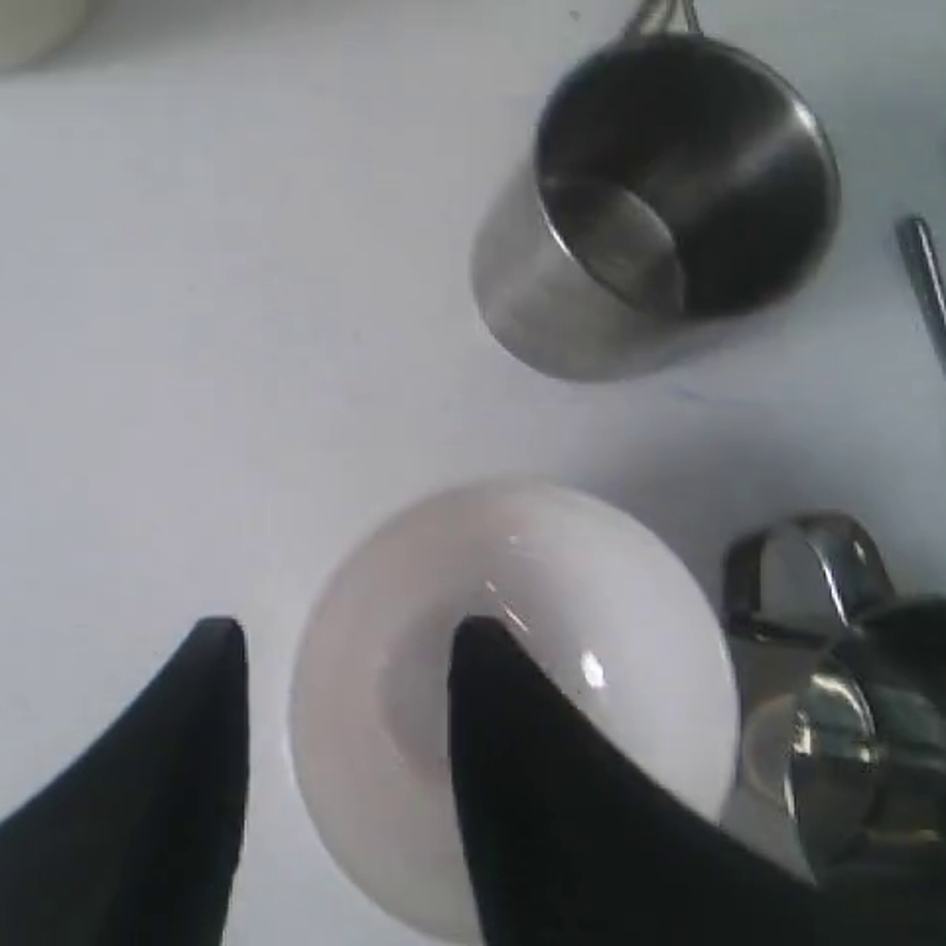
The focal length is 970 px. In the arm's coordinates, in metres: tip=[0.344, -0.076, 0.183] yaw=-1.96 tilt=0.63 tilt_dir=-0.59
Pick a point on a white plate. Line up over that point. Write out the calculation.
White plate: at (602, 602)
Spot straight below the gripper: (259, 685)
Gap right in the image ≈ 0.101 m
Gap up in the image ≈ 0.025 m
Image right, in the arm's axes = (cos(yaw), sin(yaw)) = (cos(-1.96), sin(-1.96)) = (-0.379, -0.925)
Image up, in the arm's axes = (-sin(yaw), cos(yaw)) = (0.925, -0.379)
Move = gap right × image right + gap up × image up = 0.101 × (-0.379, -0.925) + 0.025 × (0.925, -0.379) = (-0.015, -0.103) m
New position = tip + move = (0.344, -0.076) + (-0.015, -0.103) = (0.329, -0.179) m
Length of the move = √((-0.015)² + (-0.103)²) = 0.104 m
Lined up already (within 0.02 m)? 0.104 ≥ 0.02, so no
